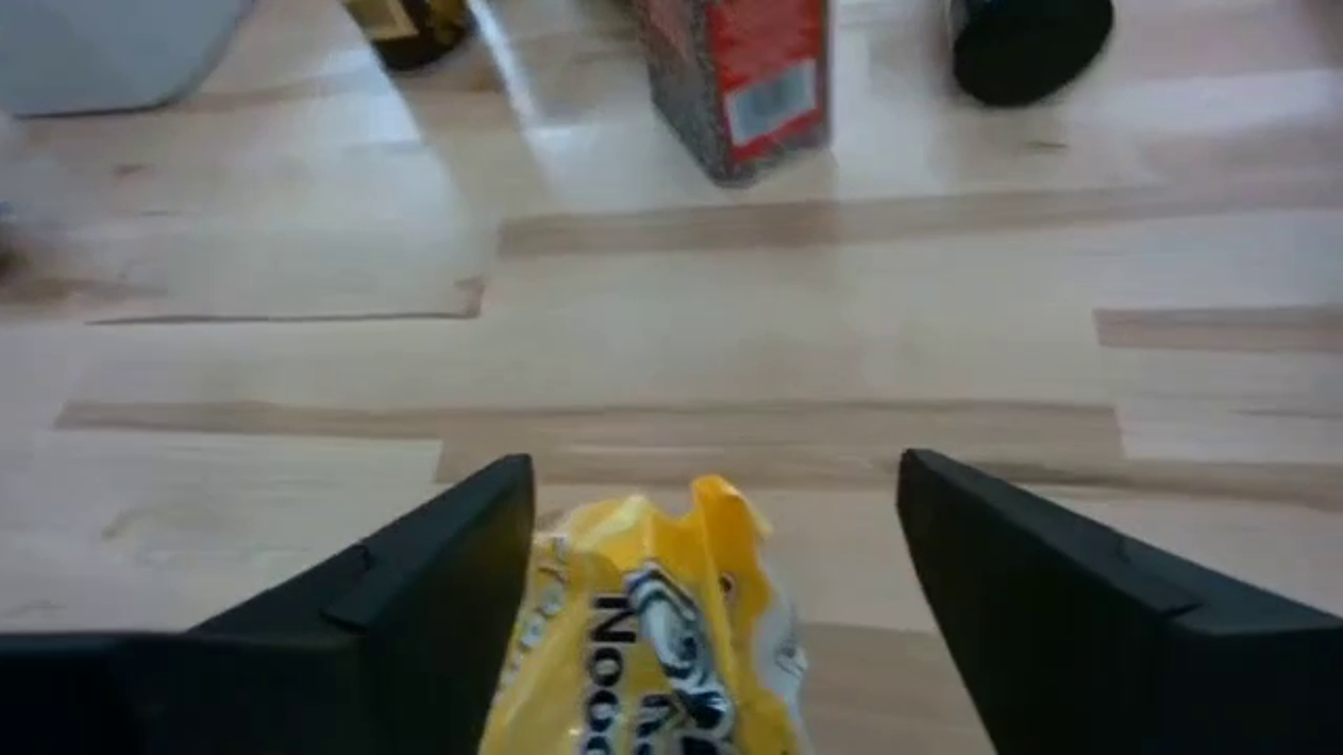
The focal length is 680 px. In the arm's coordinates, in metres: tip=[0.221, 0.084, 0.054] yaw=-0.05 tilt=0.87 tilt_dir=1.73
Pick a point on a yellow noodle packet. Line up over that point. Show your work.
Yellow noodle packet: at (662, 617)
Going straight down, the gripper lands at: (738, 493)
Error right in the picture: about -0.012 m
Error up in the picture: about -0.020 m
Picture right, in the arm's axes = (cos(yaw), sin(yaw)) = (cos(-0.05), sin(-0.05)) = (0.999, -0.050)
Picture up, in the arm's axes = (-sin(yaw), cos(yaw)) = (0.050, 0.999)
Move = error right * picture right + error up * picture up = -0.012 * (0.999, -0.050) + (-0.020) * (0.050, 0.999) = (-0.013, -0.019) m
Target = tip + move = (0.221, 0.084) + (-0.013, -0.019) = (0.208, 0.065) m
Length of the move = sqrt((-0.013)^2 + (-0.019)^2) = 0.023 m
Lined up to begin with (within 0.02 m)? 0.023 >= 0.02, so no
